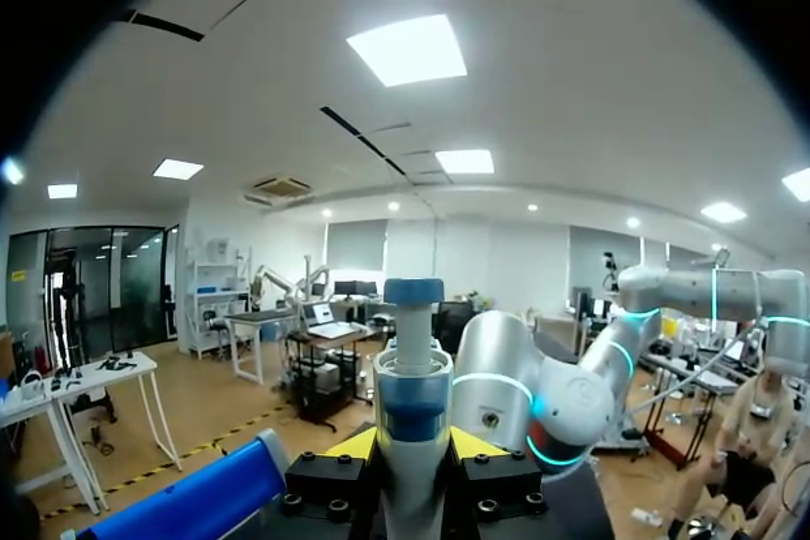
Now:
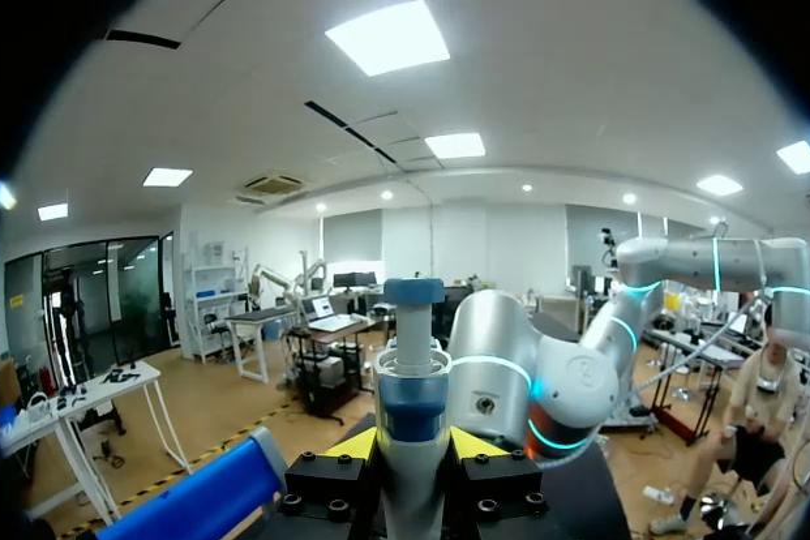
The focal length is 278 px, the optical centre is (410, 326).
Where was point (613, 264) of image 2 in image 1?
[614, 287]
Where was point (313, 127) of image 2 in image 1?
[326, 133]
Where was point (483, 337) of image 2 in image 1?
[489, 356]
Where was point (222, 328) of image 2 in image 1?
[220, 325]
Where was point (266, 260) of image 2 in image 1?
[270, 261]
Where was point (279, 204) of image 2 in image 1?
[286, 207]
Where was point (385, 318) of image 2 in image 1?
[384, 329]
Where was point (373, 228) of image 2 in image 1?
[377, 238]
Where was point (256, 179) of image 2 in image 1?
[265, 180]
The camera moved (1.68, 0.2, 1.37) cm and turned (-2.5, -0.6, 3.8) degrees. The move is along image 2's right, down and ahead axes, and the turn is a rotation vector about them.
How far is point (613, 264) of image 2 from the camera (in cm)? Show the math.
Same point in image 1: (614, 287)
Lens distortion: too large to triangulate
Estimated depth ≈ 174.6 cm
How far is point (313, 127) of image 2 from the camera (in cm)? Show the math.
Same point in image 1: (326, 133)
Lens distortion: too large to triangulate
Estimated depth ≈ 198.8 cm
